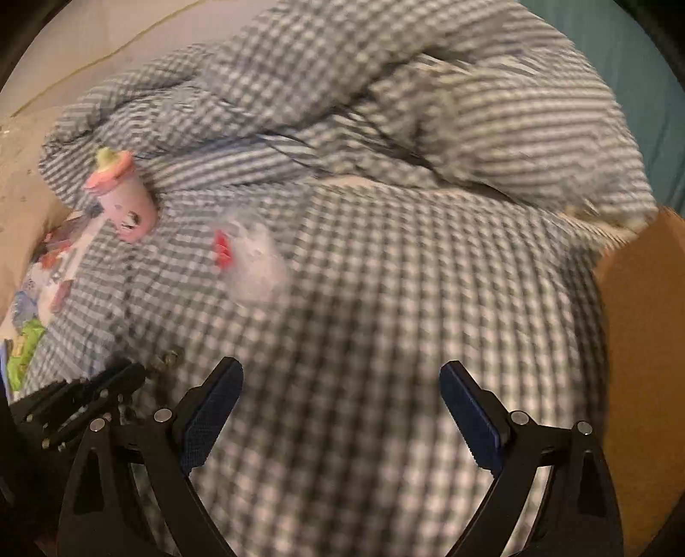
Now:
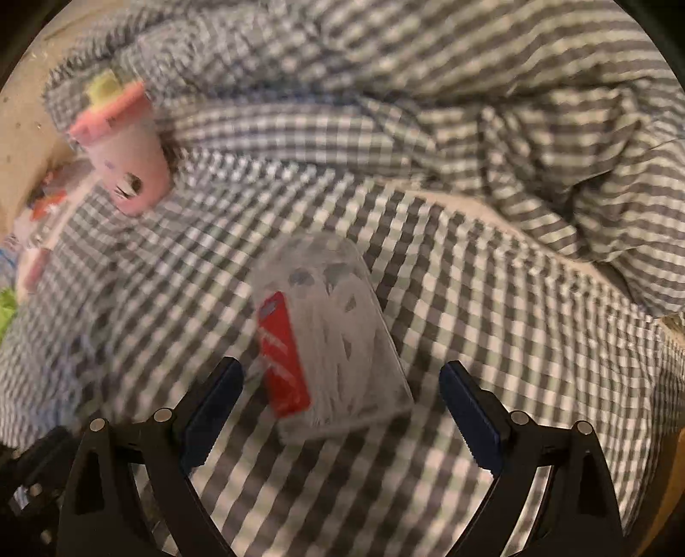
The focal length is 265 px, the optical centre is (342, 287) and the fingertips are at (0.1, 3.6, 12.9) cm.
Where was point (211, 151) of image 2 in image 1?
[180, 190]
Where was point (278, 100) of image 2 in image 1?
[216, 149]
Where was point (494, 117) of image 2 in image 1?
[344, 119]
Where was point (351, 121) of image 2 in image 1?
[261, 152]
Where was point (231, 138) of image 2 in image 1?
[193, 179]
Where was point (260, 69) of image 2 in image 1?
[201, 133]
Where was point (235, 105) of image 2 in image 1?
[190, 157]
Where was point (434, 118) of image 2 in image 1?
[306, 134]
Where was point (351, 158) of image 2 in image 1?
[266, 174]
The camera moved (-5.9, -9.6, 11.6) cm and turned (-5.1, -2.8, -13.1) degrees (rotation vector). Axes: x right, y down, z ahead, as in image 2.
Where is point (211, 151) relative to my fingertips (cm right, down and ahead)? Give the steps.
Same point in image 1: (180, 190)
Lens distortion: too large to triangulate
Depth by eye ≈ 23.8 cm
Right of the camera ≈ -14.5 cm
Down from the camera ≈ -15.1 cm
From the fingertips = (right, down, depth) - fingertips = (-14.5, -15.1, 23.8) - (0.1, 3.6, 12.9) = (-14.6, -18.7, 10.9) cm
Between the fingers? no
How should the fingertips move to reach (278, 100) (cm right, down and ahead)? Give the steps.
Same point in image 1: (216, 149)
Lens distortion: too large to triangulate
Depth by eye ≈ 20.2 cm
Right of the camera ≈ -6.2 cm
Down from the camera ≈ -17.9 cm
From the fingertips = (right, down, depth) - fingertips = (-6.2, -17.9, 20.2) - (0.1, 3.6, 12.9) = (-6.3, -21.5, 7.3) cm
Between the fingers? no
